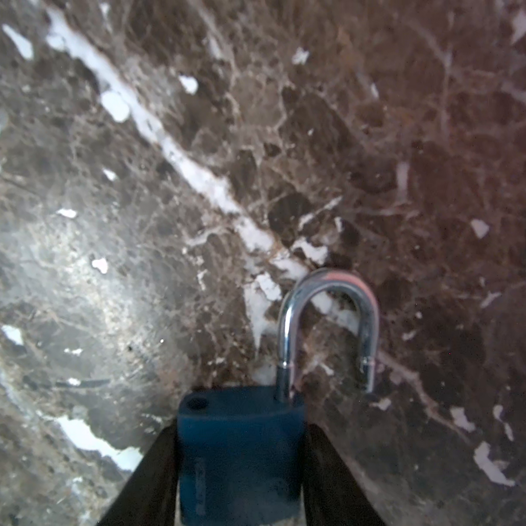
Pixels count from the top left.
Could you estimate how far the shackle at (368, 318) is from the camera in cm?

9.0

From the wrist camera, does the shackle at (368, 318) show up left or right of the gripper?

right

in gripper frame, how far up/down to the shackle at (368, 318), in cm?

up: 3.5

